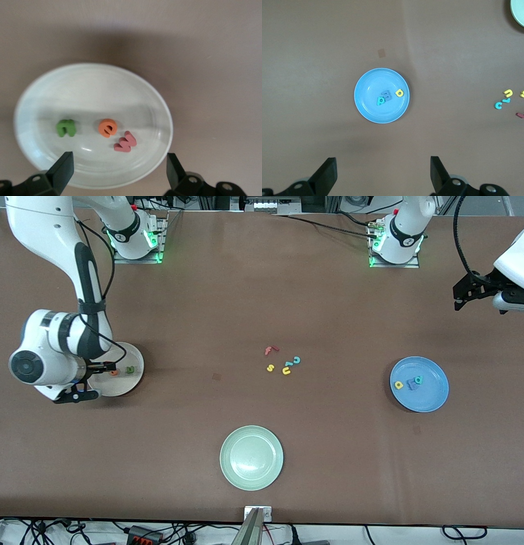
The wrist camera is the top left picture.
Operator: Say how far pixel (x=224, y=93) is from the beige plate seen at (x=159, y=106). Answer in cm. Use a full sentence.
Robot: The distance of pixel (x=224, y=93) from the beige plate seen at (x=159, y=106) is about 9.5 cm.
Operator: So how far away from us is the beige plate seen at (x=159, y=106) in this picture, in cm? Use a full sentence.
Robot: Looking through the camera, the beige plate seen at (x=159, y=106) is about 20.1 cm away.
Operator: How far is pixel (x=48, y=140) from pixel (x=132, y=19), in cm? Use a full sentence.
Robot: Pixel (x=132, y=19) lies at a distance from pixel (x=48, y=140) of about 19.7 cm.
Operator: What's farther from the viewpoint: pixel (x=224, y=93) or pixel (x=242, y=33)? Use a full sentence.
Robot: Out of pixel (x=224, y=93) and pixel (x=242, y=33), the one further from the camera is pixel (x=224, y=93).
Operator: What depth does the camera see pixel (x=227, y=154) at, in cm? Use a full sentence.
Robot: The camera is separated from pixel (x=227, y=154) by 26.5 cm.
Operator: Please report the distance between the lens and pixel (x=132, y=19). Answer in cm. Use a full sentence.
Robot: The camera is separated from pixel (x=132, y=19) by 17.3 cm.
